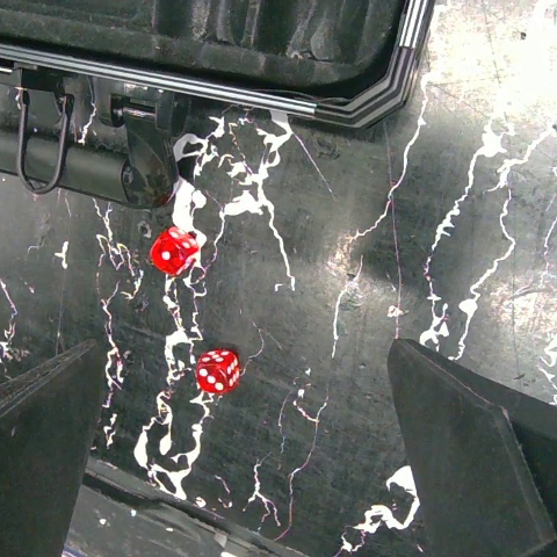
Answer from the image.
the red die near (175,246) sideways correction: Left by 2.8 cm.
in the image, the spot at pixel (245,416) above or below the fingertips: Below.
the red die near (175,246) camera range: 24.2 cm.
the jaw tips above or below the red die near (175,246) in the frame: Below.
